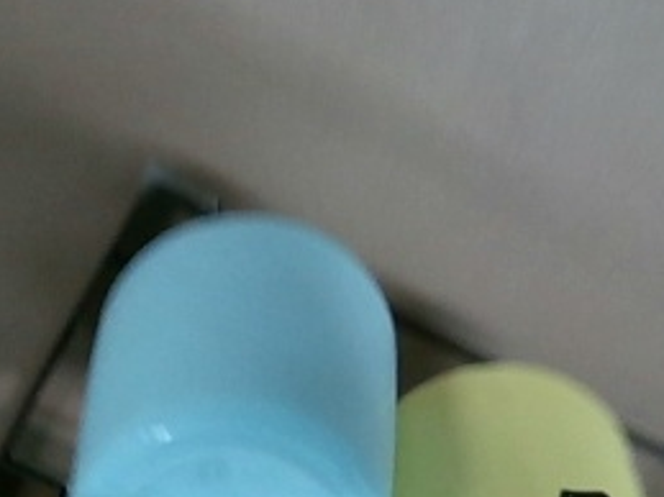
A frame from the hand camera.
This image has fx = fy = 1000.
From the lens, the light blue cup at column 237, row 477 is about 0.187 meters away.
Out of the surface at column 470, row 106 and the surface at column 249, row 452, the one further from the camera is the surface at column 470, row 106.
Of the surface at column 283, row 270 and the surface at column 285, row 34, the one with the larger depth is the surface at column 285, row 34.
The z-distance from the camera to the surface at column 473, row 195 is 0.333 meters.
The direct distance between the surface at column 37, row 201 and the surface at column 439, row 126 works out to 0.133 meters.
